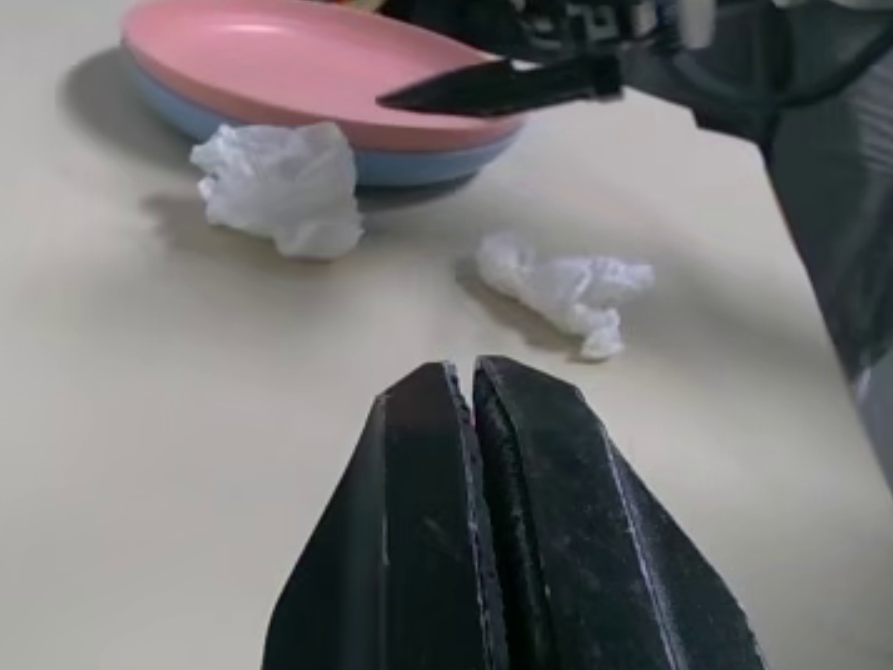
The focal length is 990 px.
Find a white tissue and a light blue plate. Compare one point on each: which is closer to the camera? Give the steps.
White tissue: at (278, 181), depth ≈ 35.7 cm
Light blue plate: at (383, 168), depth ≈ 40.8 cm
Comparison: 35.7 < 40.8
Closer: white tissue
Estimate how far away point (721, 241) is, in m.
0.466
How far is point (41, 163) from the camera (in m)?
0.387
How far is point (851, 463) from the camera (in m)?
0.331
